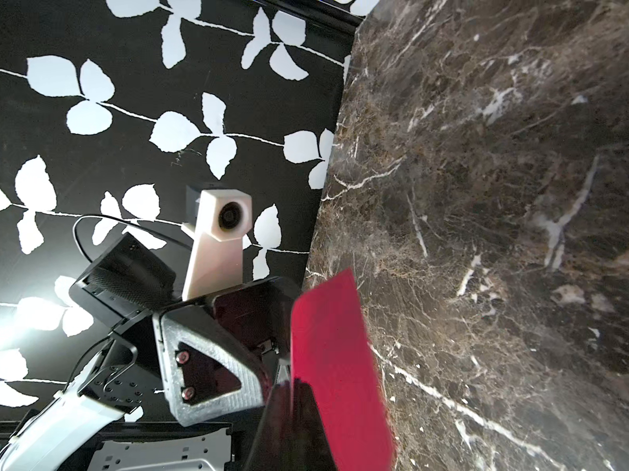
What is the depth value of pixel <207, 330>?

About 0.140m

How far away from the viewer does pixel <287, 116> sit?

About 0.632m

Which is closer: pixel <92, 308>, pixel <42, 108>?

Pixel <92, 308>

